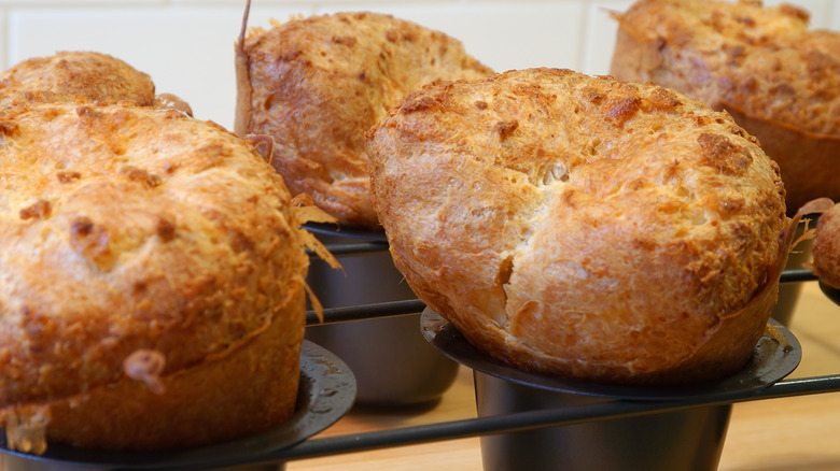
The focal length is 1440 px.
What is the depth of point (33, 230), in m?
0.293
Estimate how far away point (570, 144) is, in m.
0.350
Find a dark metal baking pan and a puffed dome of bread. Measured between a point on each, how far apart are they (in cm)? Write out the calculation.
Dark metal baking pan: pixel (746, 379), depth ≈ 33.7 cm
Puffed dome of bread: pixel (584, 224), depth ≈ 32.6 cm
Gap in the image plane ≈ 5.4 cm
Depth gap = 33.7 − 32.6 = 1.1 cm
Distance = √(gap in the image plane² + depth gap²) = √(5.4² + 1.1²) = 5.5 cm
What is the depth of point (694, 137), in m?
0.345
